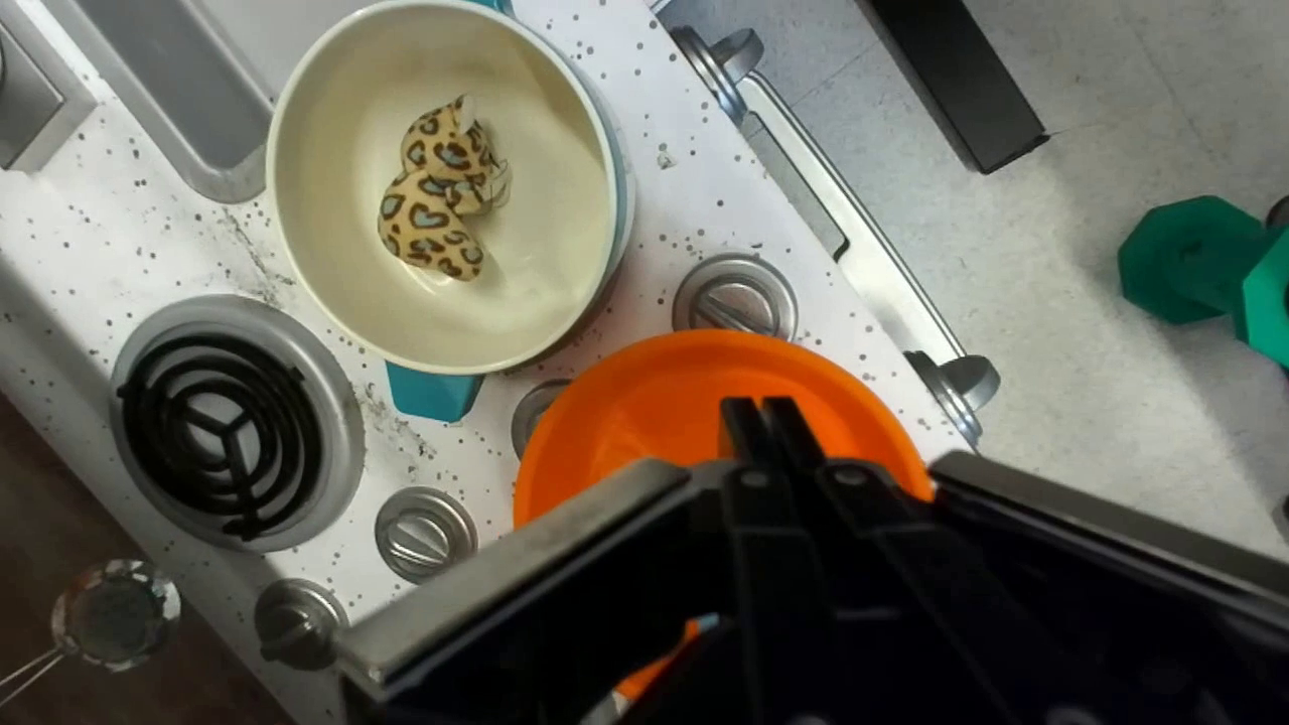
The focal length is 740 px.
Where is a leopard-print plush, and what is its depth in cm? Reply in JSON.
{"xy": [438, 196], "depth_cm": 27.3}
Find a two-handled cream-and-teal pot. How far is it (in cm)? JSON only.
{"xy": [533, 273], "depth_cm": 30.8}
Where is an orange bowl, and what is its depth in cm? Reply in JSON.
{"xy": [625, 422], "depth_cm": 32.7}
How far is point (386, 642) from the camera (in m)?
0.09
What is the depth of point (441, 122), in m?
0.27
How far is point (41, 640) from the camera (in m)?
0.35
